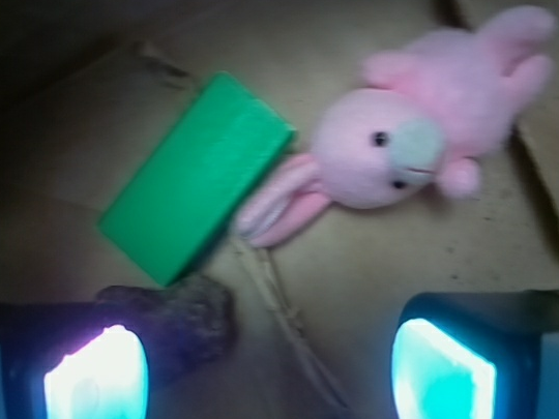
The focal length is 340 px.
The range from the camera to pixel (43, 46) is 11.9 cm.
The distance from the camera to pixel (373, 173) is 11.4 cm.
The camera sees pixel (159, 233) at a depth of 11.4 cm.
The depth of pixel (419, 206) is 15.3 cm.
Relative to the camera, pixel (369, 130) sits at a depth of 11.0 cm.
